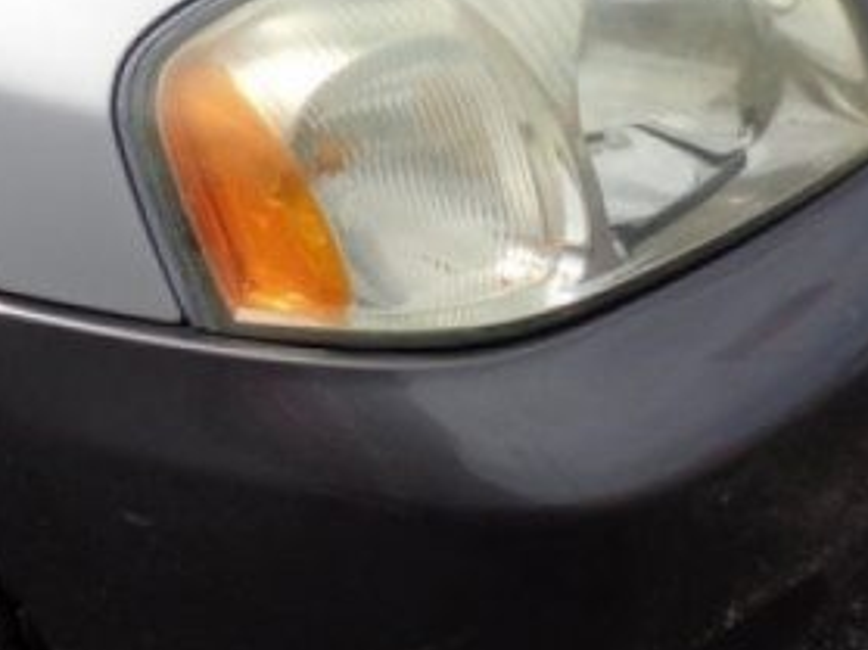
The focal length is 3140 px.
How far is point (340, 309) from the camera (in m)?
1.846
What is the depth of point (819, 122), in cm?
198.8
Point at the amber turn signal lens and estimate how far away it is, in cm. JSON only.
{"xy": [250, 200], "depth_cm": 184.6}
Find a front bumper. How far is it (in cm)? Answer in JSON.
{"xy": [490, 480], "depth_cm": 182.7}
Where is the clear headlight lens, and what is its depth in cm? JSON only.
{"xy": [499, 119], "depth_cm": 188.3}
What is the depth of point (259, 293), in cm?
184.8
